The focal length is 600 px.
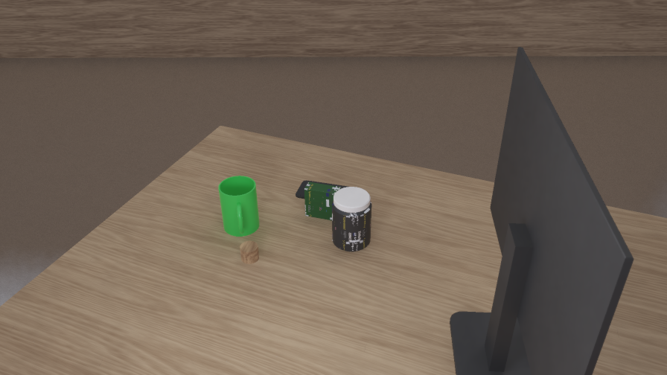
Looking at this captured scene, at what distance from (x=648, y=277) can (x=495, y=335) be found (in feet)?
1.471

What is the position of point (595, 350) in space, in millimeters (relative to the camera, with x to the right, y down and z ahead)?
(271, 169, 615)

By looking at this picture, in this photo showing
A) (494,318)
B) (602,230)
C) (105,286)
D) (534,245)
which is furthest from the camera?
(105,286)

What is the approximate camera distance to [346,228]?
4.041 ft

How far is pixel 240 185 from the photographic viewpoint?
1.335m

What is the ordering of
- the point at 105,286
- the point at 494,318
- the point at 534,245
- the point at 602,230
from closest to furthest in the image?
the point at 602,230 < the point at 534,245 < the point at 494,318 < the point at 105,286

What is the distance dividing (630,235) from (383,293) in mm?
582

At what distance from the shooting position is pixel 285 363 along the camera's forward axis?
102.8 centimetres

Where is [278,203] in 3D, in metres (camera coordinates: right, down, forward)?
(-0.130, 0.038, 1.421)

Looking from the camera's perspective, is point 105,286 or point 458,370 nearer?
point 458,370

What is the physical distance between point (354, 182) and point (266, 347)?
556mm

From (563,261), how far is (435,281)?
0.493m

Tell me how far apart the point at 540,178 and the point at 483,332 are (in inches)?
14.42

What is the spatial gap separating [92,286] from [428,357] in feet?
2.198

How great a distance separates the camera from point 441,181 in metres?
1.497

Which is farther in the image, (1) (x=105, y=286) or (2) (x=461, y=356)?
(1) (x=105, y=286)

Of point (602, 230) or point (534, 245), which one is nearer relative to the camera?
point (602, 230)

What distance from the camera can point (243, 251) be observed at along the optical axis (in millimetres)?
1228

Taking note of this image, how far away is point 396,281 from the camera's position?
1195mm

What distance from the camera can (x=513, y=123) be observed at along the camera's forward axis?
100.0 cm

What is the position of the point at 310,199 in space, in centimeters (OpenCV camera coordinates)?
(-5.1, 2.8, 134.8)

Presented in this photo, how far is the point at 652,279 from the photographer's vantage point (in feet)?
3.922

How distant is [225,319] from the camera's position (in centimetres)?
111.3
